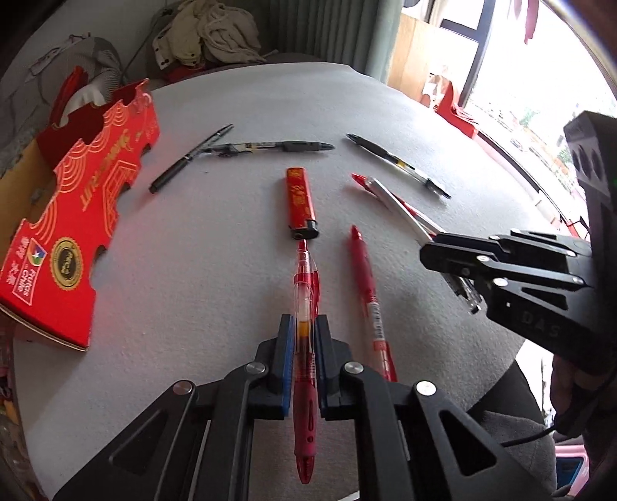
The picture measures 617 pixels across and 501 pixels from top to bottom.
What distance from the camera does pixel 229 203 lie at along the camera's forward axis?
18.3cm

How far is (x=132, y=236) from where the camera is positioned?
0.16 m

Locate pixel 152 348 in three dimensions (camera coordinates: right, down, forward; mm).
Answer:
(-92, 52, 118)

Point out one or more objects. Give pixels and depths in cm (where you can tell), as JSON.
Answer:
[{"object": "lighter", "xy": [301, 201], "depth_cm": 17.7}, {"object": "pink-grip red pen", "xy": [368, 296], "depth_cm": 14.2}, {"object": "clear red pen", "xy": [305, 308]}]

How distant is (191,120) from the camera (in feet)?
0.89

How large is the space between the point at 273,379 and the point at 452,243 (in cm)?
14.2

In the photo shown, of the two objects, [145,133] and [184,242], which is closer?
[184,242]

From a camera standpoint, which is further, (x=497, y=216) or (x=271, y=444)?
(x=497, y=216)

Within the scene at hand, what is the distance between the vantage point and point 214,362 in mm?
119

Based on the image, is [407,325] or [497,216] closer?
[407,325]

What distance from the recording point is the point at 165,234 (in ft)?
0.53

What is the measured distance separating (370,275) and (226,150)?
18.5cm

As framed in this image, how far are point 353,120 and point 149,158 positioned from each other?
0.918 feet

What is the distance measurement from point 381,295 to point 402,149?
21.5 centimetres

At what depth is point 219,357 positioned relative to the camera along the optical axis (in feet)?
0.40

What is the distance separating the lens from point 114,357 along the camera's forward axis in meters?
0.11

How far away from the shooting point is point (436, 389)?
62mm

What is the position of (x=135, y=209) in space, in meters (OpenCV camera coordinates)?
(-0.154, -0.050, 0.174)
